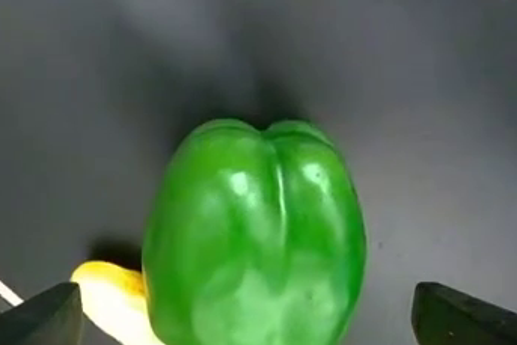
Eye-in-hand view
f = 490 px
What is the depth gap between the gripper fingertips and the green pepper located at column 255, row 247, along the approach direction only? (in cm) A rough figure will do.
3 centimeters

